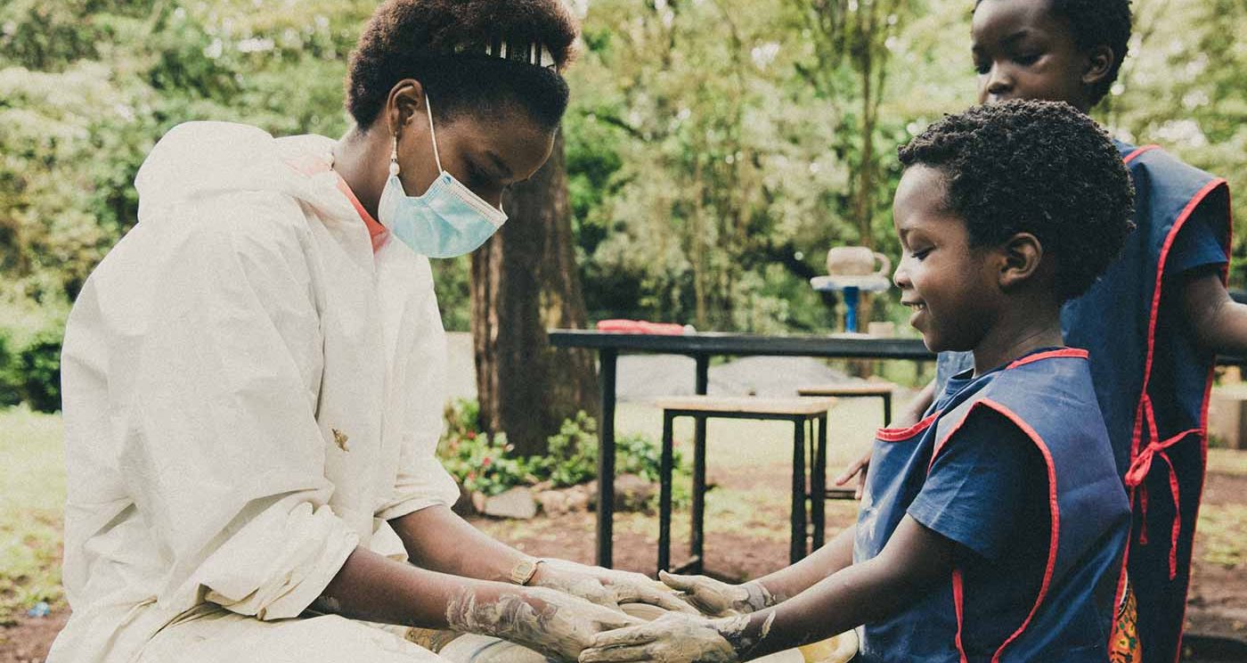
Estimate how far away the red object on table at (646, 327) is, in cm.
402.3
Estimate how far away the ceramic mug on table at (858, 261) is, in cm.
426.2
